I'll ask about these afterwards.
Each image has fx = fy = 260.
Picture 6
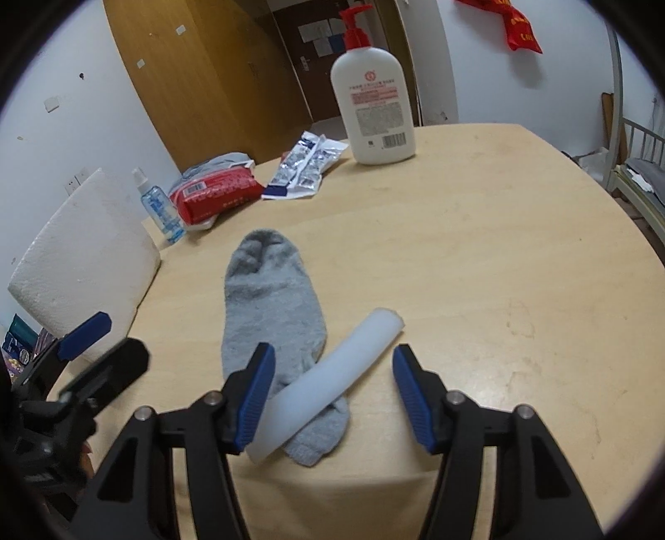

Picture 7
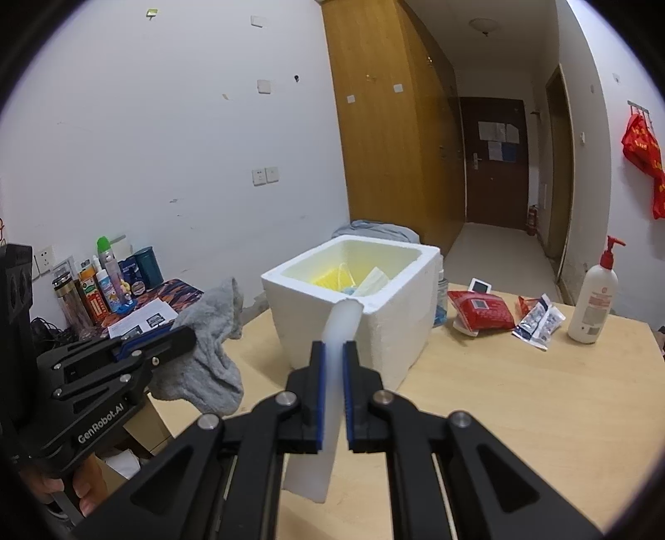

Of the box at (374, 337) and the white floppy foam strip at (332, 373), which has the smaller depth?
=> The white floppy foam strip is closer.
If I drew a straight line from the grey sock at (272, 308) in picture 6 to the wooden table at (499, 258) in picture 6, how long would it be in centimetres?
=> 16.8 cm
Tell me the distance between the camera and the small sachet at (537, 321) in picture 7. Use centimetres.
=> It's roughly 34.8 cm from the lens.
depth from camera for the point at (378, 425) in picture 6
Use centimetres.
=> Its depth is about 11.4 cm.
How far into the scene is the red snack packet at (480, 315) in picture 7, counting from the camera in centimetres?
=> The depth is 35.4 cm.
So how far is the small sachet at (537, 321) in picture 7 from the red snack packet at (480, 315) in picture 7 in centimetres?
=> 13.9 cm or so.
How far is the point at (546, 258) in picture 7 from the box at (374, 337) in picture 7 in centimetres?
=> Estimated: 308.7 cm.
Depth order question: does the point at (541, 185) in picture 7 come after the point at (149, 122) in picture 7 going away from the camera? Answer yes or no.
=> yes
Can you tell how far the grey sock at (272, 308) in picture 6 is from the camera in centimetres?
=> It's about 17.8 cm away.
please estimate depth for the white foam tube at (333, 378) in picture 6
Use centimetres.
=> About 11.8 cm from the camera.
